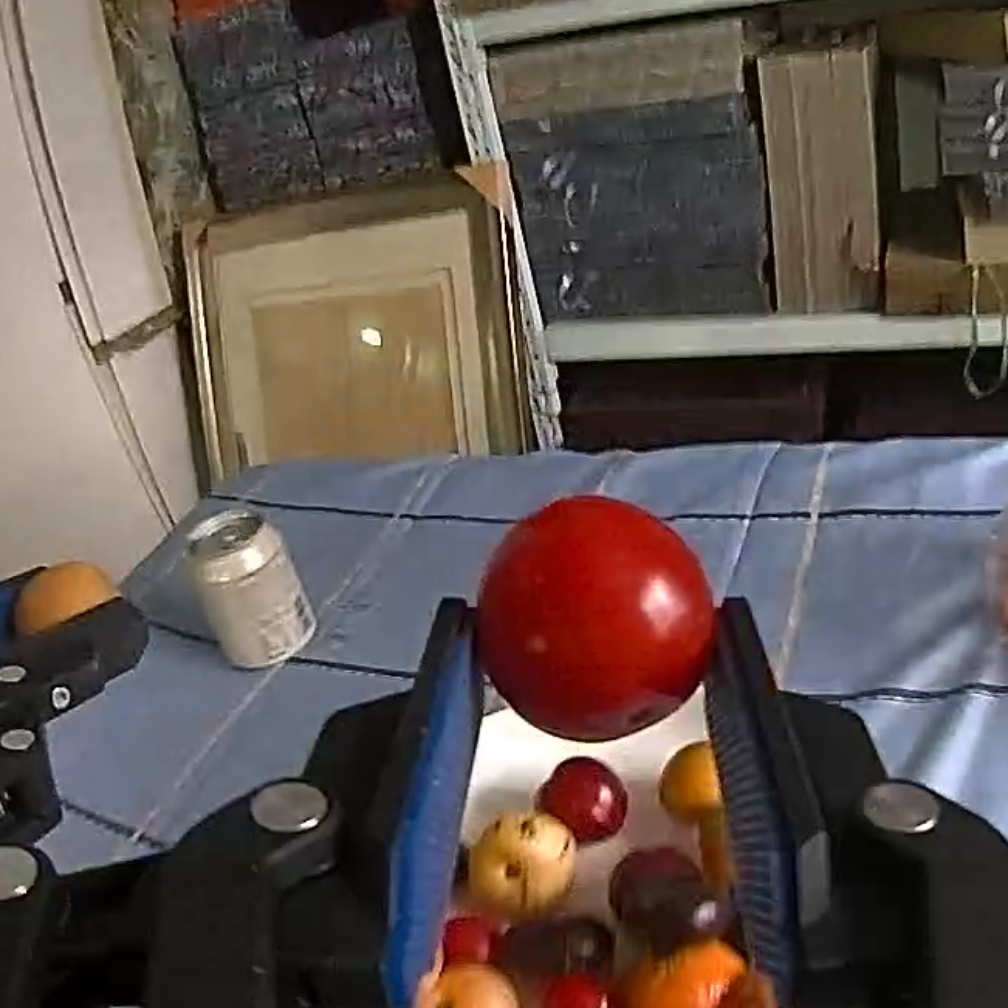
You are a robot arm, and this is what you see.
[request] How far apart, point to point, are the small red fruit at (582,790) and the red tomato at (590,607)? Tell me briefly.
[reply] My estimate is 317 mm.
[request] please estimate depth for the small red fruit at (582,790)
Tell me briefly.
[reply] 389 mm, roughly.
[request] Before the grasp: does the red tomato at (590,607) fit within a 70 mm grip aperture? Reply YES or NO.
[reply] YES
